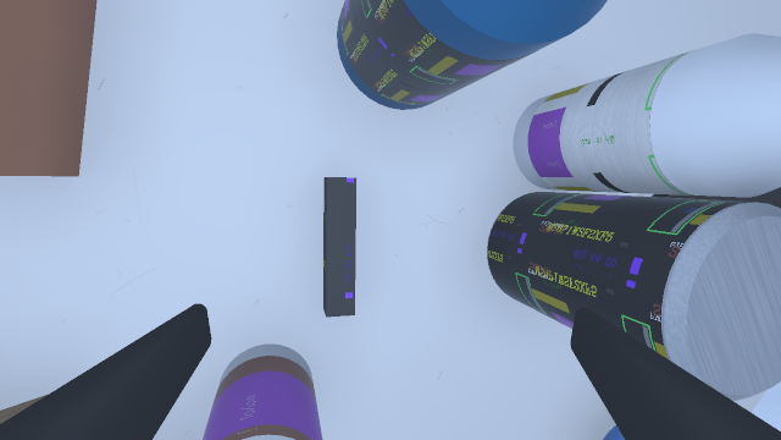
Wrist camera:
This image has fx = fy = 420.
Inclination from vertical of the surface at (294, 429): 0°
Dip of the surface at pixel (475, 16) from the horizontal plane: 56°
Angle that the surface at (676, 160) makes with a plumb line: 0°
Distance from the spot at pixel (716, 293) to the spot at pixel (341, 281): 14.7 cm
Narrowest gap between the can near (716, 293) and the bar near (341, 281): 7.7 cm
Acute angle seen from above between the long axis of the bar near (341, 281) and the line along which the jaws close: 89°
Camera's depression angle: 74°
